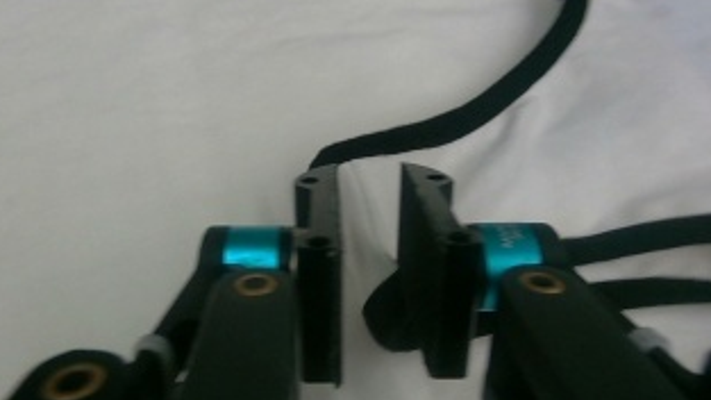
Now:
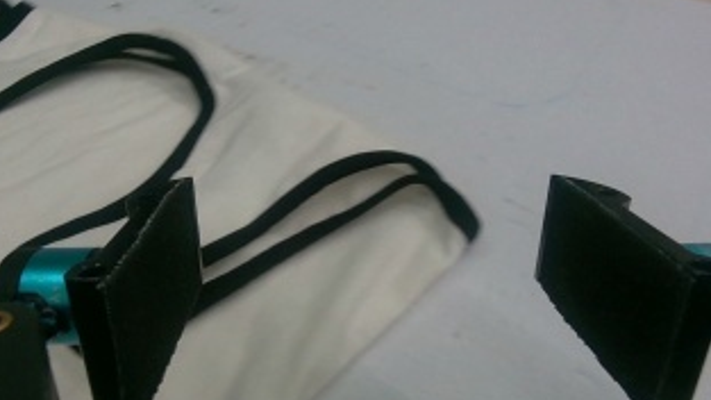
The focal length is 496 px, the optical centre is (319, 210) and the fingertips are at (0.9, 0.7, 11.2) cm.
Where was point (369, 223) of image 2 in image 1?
out of view
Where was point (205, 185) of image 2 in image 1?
[546, 147]
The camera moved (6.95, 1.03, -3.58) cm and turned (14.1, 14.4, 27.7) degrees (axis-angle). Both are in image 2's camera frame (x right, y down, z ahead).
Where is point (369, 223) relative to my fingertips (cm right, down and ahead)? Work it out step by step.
In image 1: out of view, so can't triangulate
Depth by eye ≈ 19.4 cm
Right of the camera = (x - centre x) · depth / focal length = (369 - 319) · 19.4 / 496 = 2.0 cm
Down from the camera = (y - centre y) · depth / focal length = (223 - 210) · 19.4 / 496 = 0.5 cm
From the fingertips = (right, down, depth) - fingertips = (2.0, 0.5, 19.4) - (0.9, 0.7, 11.2) = (1.1, -0.2, 8.2) cm
Would the fingertips close on that exact spot? no
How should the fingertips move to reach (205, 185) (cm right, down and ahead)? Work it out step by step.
In image 1: (546, 147)
Lens distortion: small
Corrected for the turn = (546, 147) rotated by (-14.1, -14.4, -27.7) degrees = (387, 204)
Disparity in x = 387 - 205 = 182 px
Pixels from centre = 387 - 319 = 68 px
Depth = (focal length · move right - pixels from centre · move ahead) / disparity = (496 · 6.95 - 68 · (-3.58)) / 182 = (3447.2 - (-243.44)) / 182 = 3690.64 / 182 = 20.3 cm
Right of the camera = (x - centre x) · depth / focal length = (205 - 319) · 20.3 / 496 = -4.7 cm
Down from the camera = (y - centre y) · depth / focal length = (185 - 210) · 20.3 / 496 = -1.0 cm
From the fingertips = (right, down, depth) - fingertips = (-4.7, -1.0, 20.3) - (0.9, 0.7, 11.2) = (-5.6, -1.7, 9.1) cm
Would the fingertips close on that exact spot? no
